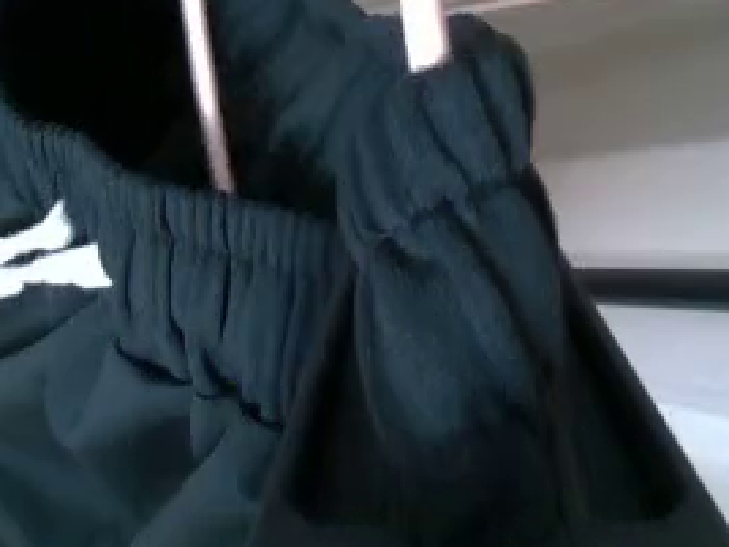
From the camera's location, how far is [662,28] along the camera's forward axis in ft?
2.139

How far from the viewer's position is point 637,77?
2.249 feet

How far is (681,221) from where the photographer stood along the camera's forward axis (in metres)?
0.680

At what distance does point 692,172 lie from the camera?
658 mm

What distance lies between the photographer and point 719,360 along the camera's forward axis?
0.708 meters

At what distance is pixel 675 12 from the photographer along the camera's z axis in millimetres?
637

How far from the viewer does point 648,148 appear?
2.267ft

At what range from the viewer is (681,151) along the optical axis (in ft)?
2.180

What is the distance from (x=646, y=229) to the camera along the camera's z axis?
2.347ft
